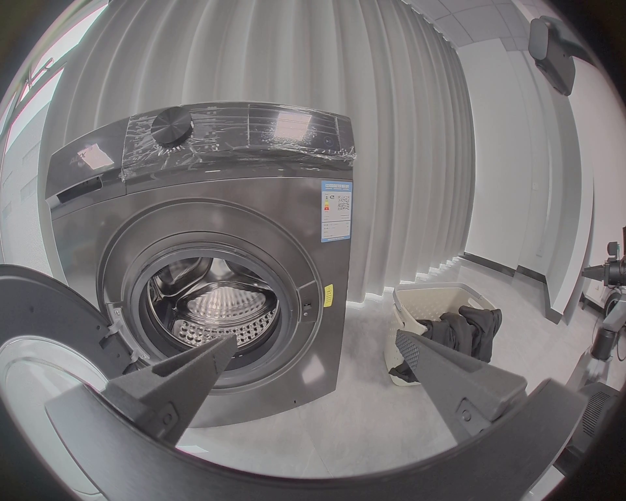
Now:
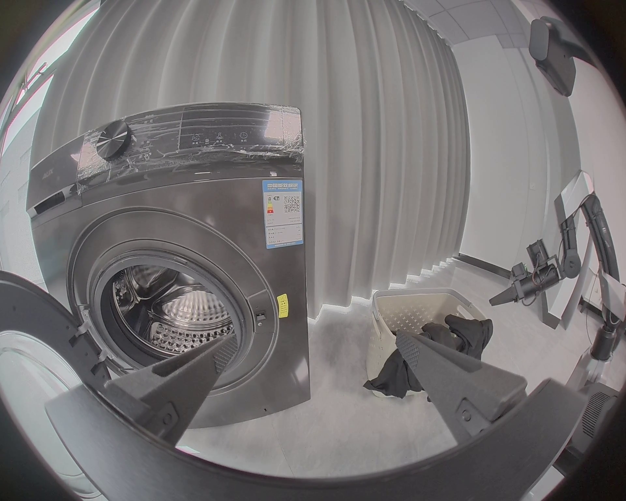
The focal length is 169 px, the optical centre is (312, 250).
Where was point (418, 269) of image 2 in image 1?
[426, 267]
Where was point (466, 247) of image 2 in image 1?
[471, 245]
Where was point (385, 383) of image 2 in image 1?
[409, 369]
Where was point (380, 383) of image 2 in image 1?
[404, 369]
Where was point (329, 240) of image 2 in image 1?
hidden
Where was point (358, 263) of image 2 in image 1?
[372, 260]
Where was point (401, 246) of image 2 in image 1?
[411, 244]
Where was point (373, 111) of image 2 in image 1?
[388, 114]
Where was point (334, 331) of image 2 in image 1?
[351, 326]
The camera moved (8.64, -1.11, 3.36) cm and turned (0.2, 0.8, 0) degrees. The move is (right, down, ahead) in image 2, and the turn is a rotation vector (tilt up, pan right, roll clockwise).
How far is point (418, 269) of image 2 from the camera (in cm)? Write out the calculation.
In image 1: (426, 267)
Lens distortion: too large to triangulate
Depth by eye ≈ 134.3 cm
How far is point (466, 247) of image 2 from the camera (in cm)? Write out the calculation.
In image 1: (471, 245)
Lens distortion: too large to triangulate
Depth by eye ≈ 168.3 cm
